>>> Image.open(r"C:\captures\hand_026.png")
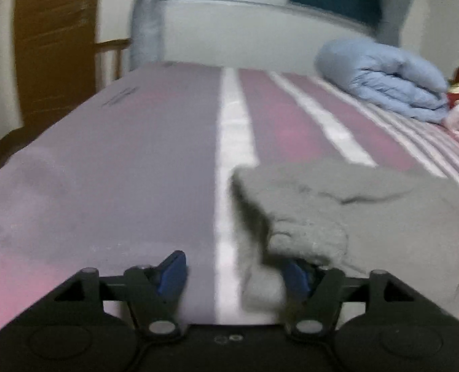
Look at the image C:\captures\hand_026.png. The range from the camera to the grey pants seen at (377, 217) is 205 millimetres.
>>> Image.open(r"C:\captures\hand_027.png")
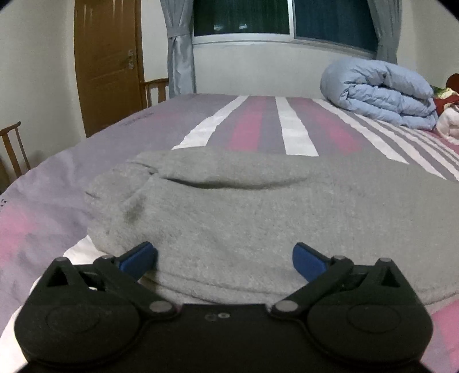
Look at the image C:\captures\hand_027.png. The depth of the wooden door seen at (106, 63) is 1486 millimetres.
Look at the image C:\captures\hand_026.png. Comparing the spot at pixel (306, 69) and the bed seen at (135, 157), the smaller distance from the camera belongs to the bed seen at (135, 157).
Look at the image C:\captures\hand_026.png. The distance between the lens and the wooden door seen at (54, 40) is 1223 millimetres.
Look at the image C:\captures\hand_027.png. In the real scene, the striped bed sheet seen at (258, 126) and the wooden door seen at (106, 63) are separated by 1881 millimetres, point to point.
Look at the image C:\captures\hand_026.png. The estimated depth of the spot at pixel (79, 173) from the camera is 276 millimetres.
